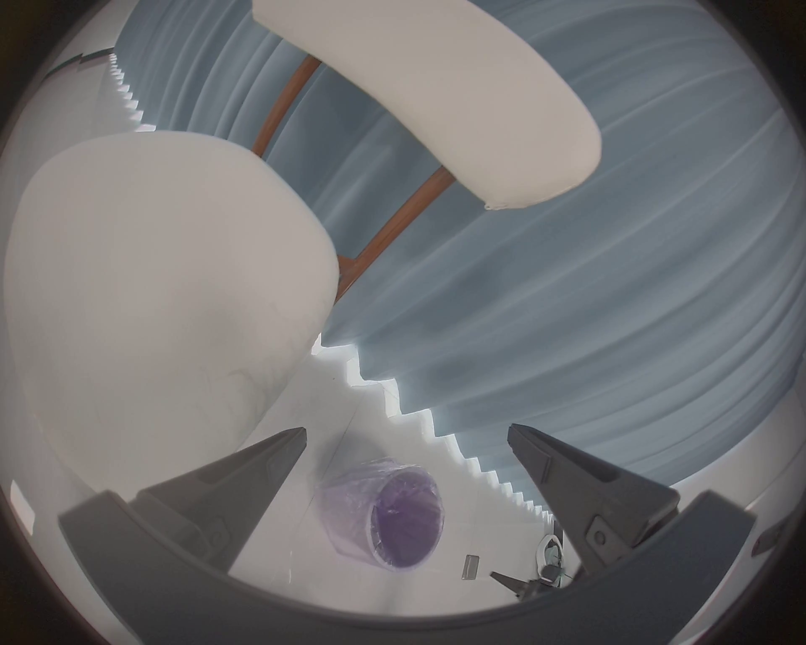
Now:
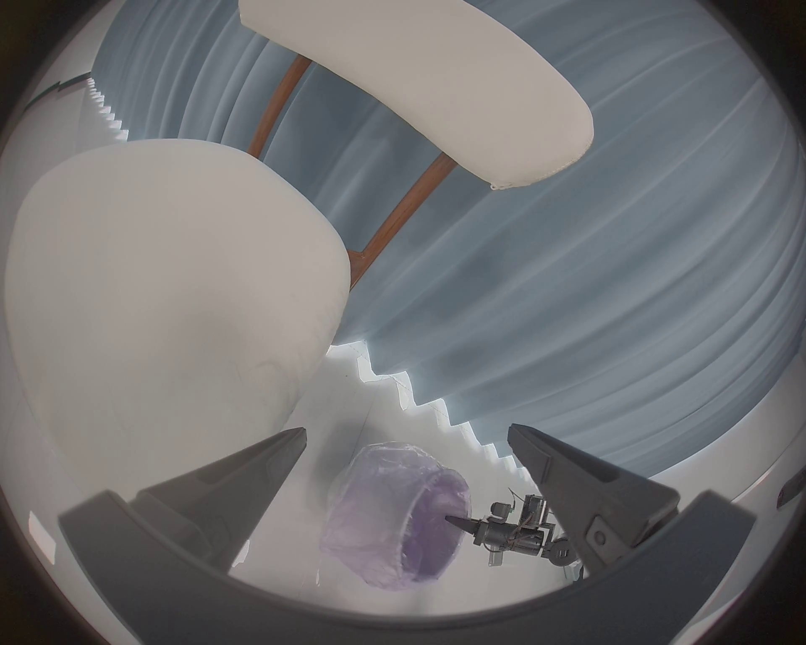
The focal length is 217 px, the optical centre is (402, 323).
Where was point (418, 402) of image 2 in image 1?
[404, 411]
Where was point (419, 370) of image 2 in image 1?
[407, 379]
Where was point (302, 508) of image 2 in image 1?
[278, 507]
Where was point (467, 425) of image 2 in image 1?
[452, 437]
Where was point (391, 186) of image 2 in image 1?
[391, 195]
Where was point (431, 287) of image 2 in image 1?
[425, 299]
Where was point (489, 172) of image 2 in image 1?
[486, 191]
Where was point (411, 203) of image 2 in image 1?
[407, 215]
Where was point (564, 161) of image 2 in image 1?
[564, 185]
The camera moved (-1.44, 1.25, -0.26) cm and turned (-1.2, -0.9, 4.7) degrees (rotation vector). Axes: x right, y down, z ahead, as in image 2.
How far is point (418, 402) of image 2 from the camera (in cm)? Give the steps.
In image 1: (404, 411)
Lens distortion: small
Corrected for the turn = (404, 411) rotated by (1.2, 0.9, -4.7) degrees = (414, 405)
Parallax in x = 414 - 418 = -4 px, too small to triangulate
Depth by eye ~ 85.3 cm
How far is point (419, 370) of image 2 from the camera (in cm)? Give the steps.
In image 1: (407, 379)
Lens distortion: small
Corrected for the turn = (407, 379) rotated by (1.2, 0.9, -4.7) degrees = (415, 373)
Parallax in x = 415 - 419 = -4 px, too small to triangulate
Depth by eye ~ 81.4 cm
